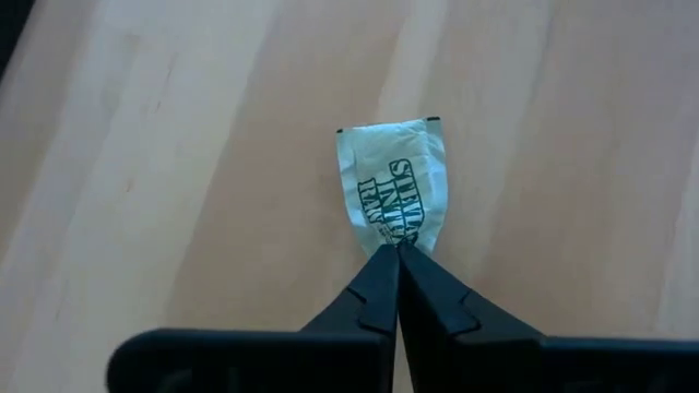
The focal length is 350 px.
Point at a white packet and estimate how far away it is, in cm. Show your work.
Position in the image: (391, 162)
Endpoints: (387, 123), (402, 240)
Size in the image = sqrt((402 - 387)**2 + (240 - 123)**2) = 118 px
True size ~ 3.4 cm
Distance = focal length * true size / size in the image = 350 * 3.4 / 118 = 10.1 cm
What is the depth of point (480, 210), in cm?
10.4
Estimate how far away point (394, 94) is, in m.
0.111
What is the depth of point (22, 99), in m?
0.126
